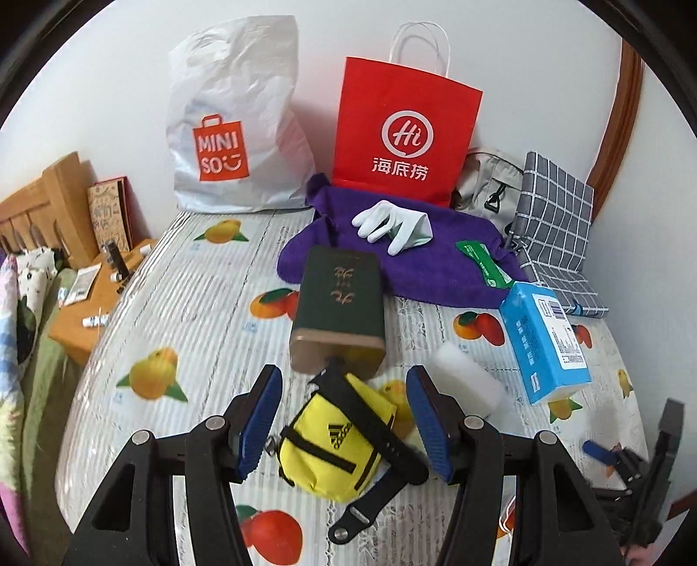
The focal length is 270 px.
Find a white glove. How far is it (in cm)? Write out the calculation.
Position in the image: (392, 224)
Opposite edges: (362, 238), (426, 213)
Size in pixels = sqrt((426 - 362)^2 + (238 - 213)^2) = 69 px
Actual size: about 10.1 cm
Distance from the camera = focal length * actual size / size in pixels = 270 * 10.1 / 69 = 39.5 cm
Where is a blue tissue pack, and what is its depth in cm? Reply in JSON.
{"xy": [544, 340], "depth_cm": 24.6}
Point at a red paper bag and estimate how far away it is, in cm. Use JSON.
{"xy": [404, 130], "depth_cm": 35.5}
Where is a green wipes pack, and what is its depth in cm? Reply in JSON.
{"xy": [484, 261], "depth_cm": 39.5}
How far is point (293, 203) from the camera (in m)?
0.415
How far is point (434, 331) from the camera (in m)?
0.307
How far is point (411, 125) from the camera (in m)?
0.347
